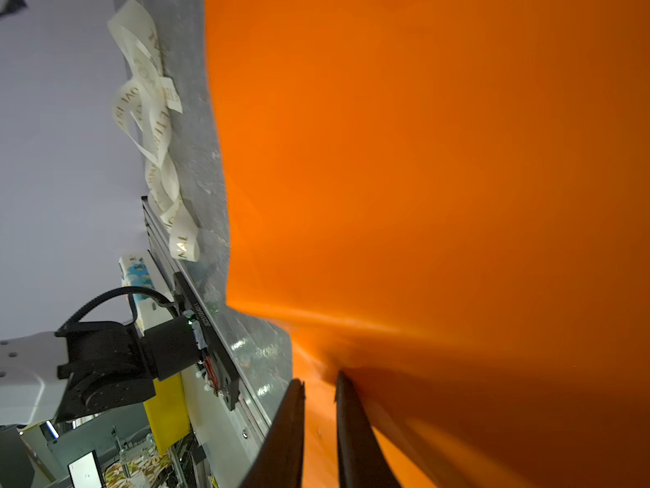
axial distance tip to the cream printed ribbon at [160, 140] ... 0.23 m
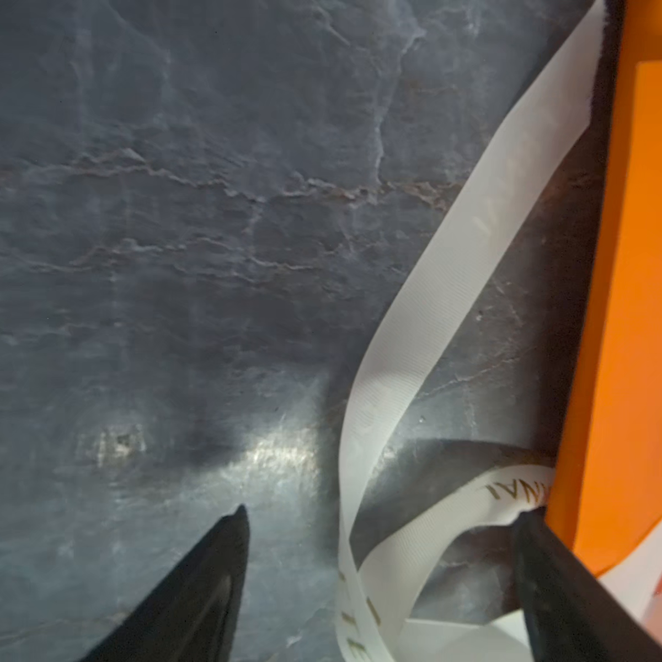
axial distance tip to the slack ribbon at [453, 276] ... 0.05 m
